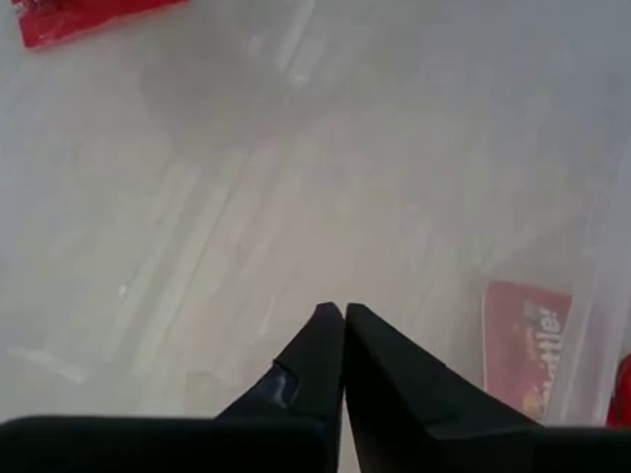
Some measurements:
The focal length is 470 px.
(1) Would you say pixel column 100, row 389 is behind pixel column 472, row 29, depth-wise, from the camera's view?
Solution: No
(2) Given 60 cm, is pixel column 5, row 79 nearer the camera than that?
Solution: Yes
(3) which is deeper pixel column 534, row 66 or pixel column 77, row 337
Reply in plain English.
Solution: pixel column 534, row 66
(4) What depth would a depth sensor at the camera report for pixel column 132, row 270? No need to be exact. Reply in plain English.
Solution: Pixel column 132, row 270 sits about 27 cm away.
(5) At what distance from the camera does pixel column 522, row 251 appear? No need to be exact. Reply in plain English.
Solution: Estimated at 30 cm.
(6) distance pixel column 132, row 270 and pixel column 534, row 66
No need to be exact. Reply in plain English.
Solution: That's roughly 30 cm.
